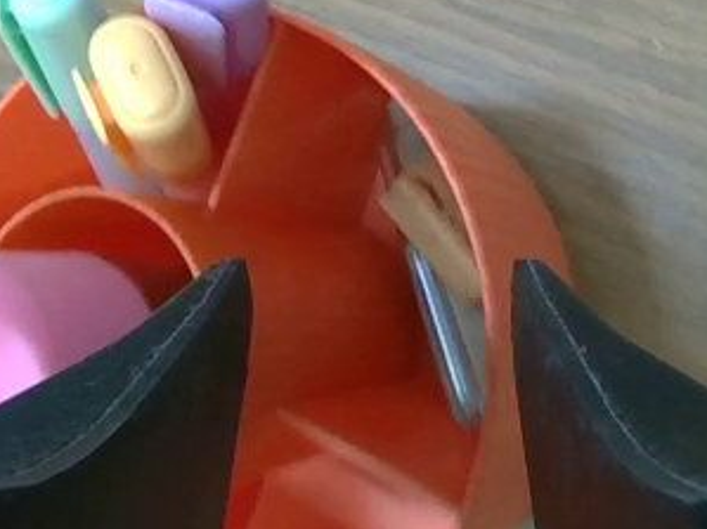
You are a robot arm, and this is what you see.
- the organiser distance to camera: 10.1in
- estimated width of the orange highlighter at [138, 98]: 0.7in
